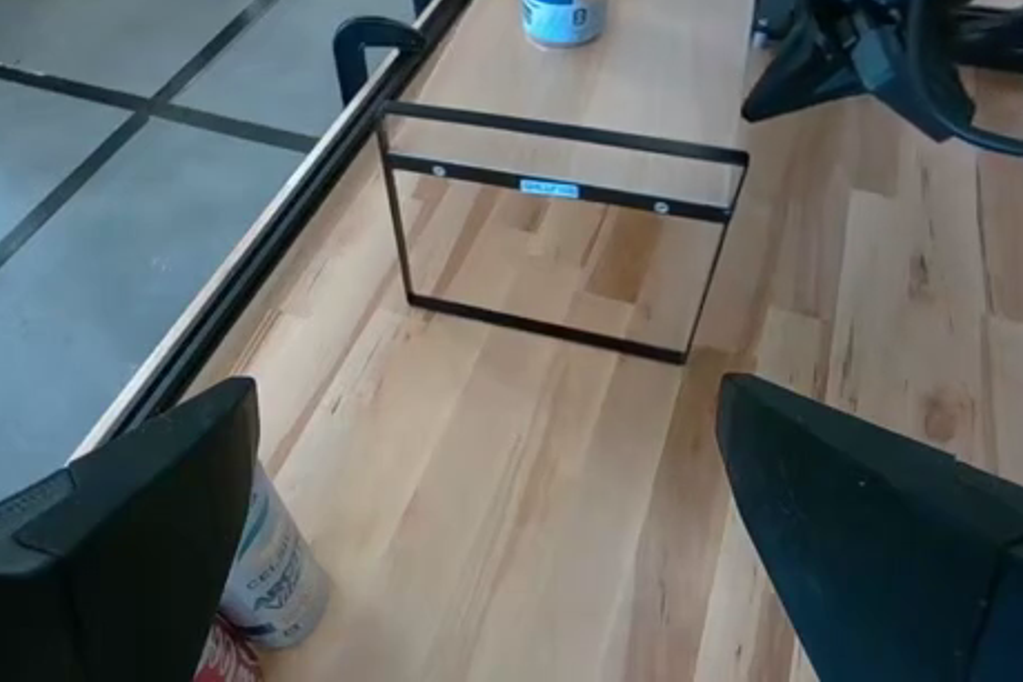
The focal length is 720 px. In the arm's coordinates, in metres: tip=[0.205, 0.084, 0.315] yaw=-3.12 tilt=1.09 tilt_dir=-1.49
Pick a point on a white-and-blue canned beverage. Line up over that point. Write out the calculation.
White-and-blue canned beverage: at (279, 585)
Where the gripper would land: below the image
Gap right in the image: about -0.111 m
Gap up in the image: about 0.067 m
Image right, in the arm's axes = (cos(yaw), sin(yaw)) = (cos(-3.12), sin(-3.12)) = (-1.000, -0.022)
Image up, in the arm's axes = (-sin(yaw), cos(yaw)) = (0.022, -1.000)
Move = gap right * image right + gap up * image up = -0.111 * (-1.000, -0.022) + 0.067 * (0.022, -1.000) = (0.112, -0.065) m
Target = tip + move = (0.205, 0.084) + (0.112, -0.065) = (0.317, 0.019) m
Distance to move = sqrt(0.112^2 + (-0.065)^2) = 0.129 m
Lined up to begin with (within 0.02 m)? 0.129 >= 0.02, so no
